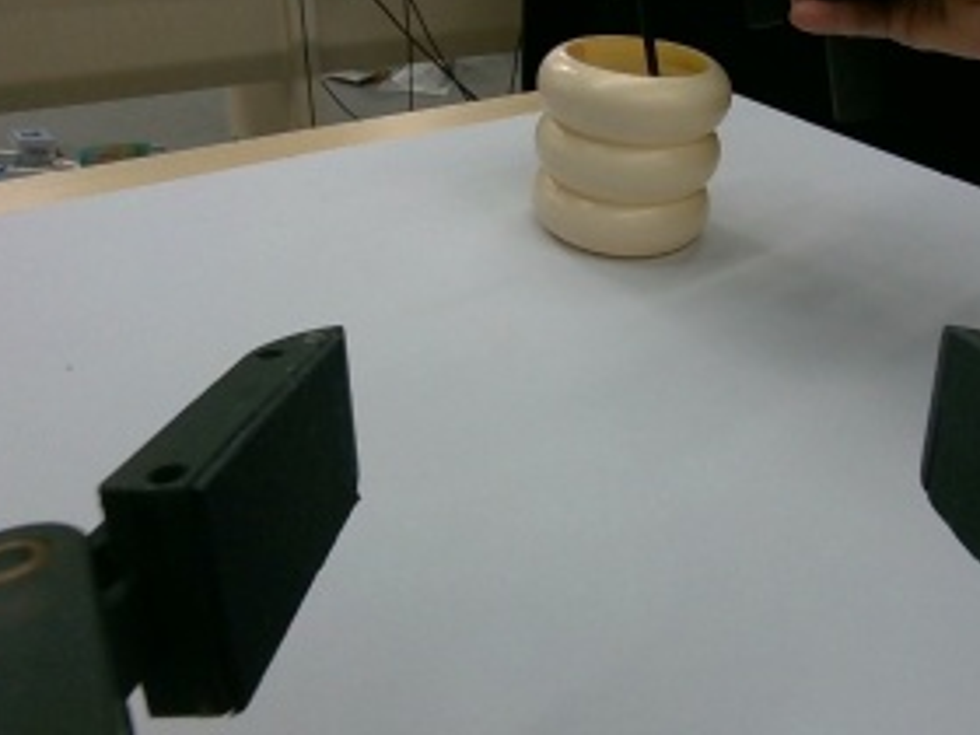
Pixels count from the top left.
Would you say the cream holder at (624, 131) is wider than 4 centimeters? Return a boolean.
True

